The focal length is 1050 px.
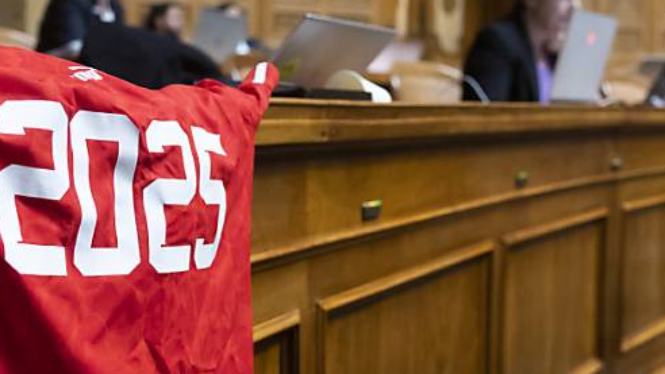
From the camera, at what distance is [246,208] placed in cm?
109

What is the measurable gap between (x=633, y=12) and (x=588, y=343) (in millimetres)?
7586

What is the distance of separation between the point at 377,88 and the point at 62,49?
190cm

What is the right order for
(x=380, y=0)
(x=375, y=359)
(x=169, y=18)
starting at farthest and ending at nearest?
(x=380, y=0) → (x=169, y=18) → (x=375, y=359)

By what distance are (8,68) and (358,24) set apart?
3.60 ft

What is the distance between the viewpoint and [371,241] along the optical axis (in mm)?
1528

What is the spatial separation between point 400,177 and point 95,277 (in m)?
0.86

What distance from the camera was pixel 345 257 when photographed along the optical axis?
1454 millimetres

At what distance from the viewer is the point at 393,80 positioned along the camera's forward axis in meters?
3.71

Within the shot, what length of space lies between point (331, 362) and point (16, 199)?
0.74 metres

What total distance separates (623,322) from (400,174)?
55.4 inches

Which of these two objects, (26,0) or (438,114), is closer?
(438,114)

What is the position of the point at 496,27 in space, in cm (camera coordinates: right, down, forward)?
(51, -49, 326)

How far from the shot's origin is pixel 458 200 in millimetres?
1863

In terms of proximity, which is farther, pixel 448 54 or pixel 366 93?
pixel 448 54

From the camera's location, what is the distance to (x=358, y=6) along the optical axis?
826cm

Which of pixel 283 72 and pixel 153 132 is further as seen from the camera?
pixel 283 72

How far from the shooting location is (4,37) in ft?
12.2

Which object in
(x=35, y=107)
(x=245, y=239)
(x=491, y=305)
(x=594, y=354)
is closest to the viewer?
(x=35, y=107)

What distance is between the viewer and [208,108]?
1.04m

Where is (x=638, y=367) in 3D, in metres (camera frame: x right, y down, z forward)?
(0.87, 0.51, 2.93)

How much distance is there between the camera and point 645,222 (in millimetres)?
2978

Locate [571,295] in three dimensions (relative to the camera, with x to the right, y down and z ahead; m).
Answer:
(0.56, 0.26, 2.45)
